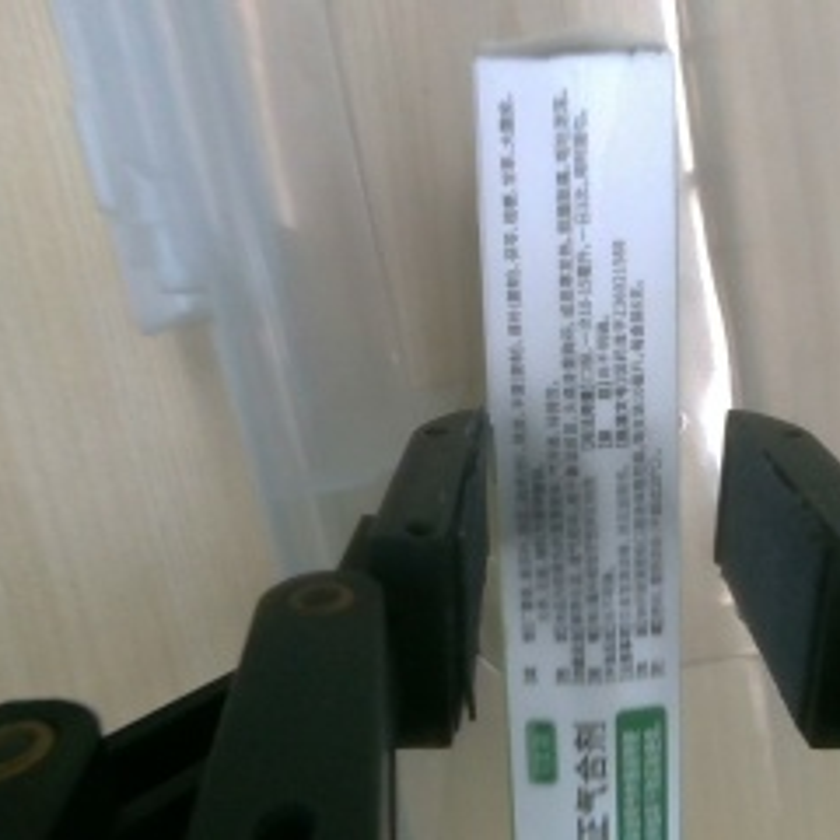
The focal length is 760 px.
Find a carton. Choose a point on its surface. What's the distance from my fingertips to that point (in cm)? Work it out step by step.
Where the fingertips would meet: pixel (594, 464), depth ≈ 11.2 cm
Carton: pixel (582, 264), depth ≈ 8.9 cm
Forward = object depth - fingertip depth = 8.9 - 11.2 = -2.3 cm
Right of the fingertips ≈ -0.3 cm
Down from the fingertips ≈ -2.5 cm
Total distance = √(forward² + right² + down²) = √((-2.3)² + (-0.3)² + (-2.5)²) = 3.4 cm
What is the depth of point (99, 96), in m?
0.190
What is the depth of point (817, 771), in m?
0.242
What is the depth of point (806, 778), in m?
0.242
